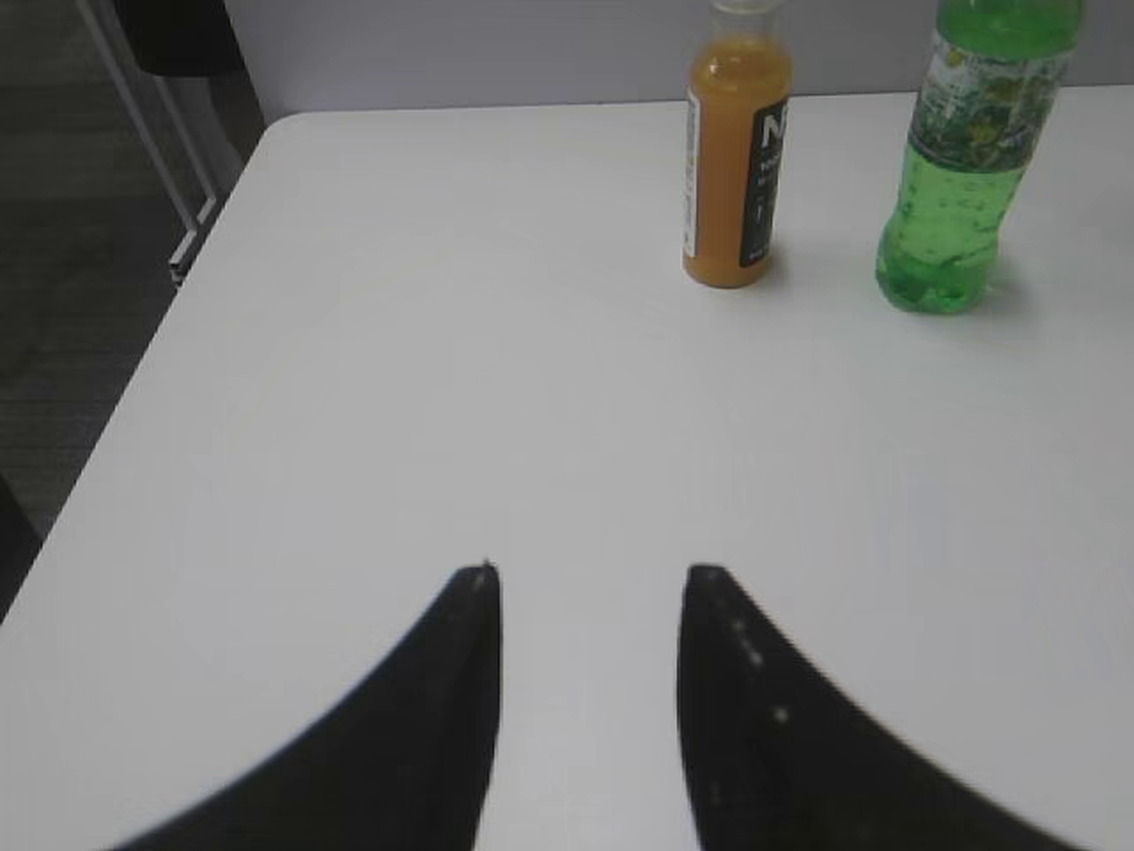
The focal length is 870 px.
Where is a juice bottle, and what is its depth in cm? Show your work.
Pixel: (736, 151)
Edge pixels: (686, 142), (784, 145)
Span in pixels = sqrt((784 - 686)^2 + (145 - 142)^2) = 98 px
Real span ≈ 4.9 cm
Depth = focal length * real span / span in pixels = 870 * 4.9 / 98 = 43.5 cm
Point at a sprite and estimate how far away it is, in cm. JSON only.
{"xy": [968, 169], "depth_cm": 40.7}
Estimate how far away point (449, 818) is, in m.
0.083
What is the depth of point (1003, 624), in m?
0.359
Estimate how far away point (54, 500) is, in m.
1.289
